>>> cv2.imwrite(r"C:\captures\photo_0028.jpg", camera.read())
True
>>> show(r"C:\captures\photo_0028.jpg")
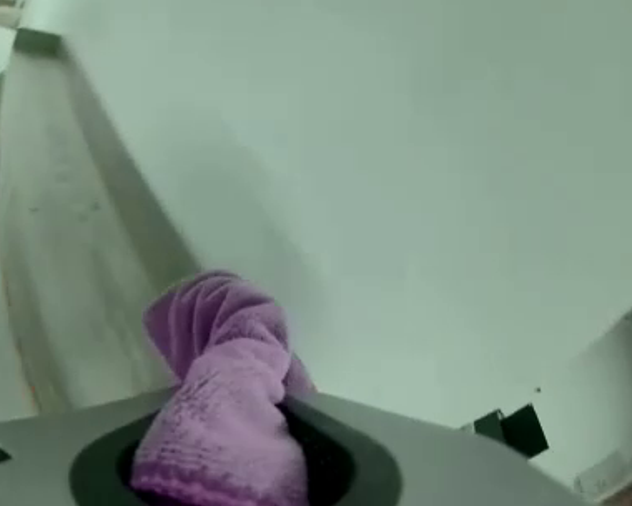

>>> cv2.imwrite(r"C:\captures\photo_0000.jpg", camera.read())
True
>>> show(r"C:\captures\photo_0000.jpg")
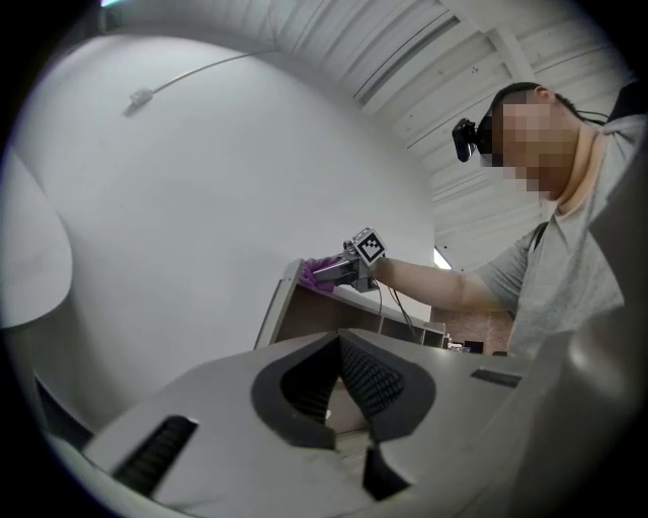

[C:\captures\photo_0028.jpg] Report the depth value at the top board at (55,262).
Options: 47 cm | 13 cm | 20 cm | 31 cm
13 cm
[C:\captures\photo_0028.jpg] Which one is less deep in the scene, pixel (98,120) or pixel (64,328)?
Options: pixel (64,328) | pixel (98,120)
pixel (64,328)
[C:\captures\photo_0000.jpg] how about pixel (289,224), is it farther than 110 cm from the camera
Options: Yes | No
No
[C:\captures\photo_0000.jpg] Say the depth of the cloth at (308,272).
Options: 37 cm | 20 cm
37 cm
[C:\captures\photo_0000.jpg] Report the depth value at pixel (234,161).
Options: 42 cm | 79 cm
42 cm
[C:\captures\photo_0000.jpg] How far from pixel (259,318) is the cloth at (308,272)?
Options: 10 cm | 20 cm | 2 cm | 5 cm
20 cm
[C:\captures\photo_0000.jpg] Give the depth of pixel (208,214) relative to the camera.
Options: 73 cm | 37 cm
37 cm
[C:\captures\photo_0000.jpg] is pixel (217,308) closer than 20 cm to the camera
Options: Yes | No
No
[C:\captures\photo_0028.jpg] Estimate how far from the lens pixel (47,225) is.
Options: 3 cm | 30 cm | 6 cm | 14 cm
14 cm
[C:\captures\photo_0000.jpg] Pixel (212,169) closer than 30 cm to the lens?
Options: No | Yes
No
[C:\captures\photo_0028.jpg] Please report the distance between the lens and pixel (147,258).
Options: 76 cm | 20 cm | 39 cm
20 cm
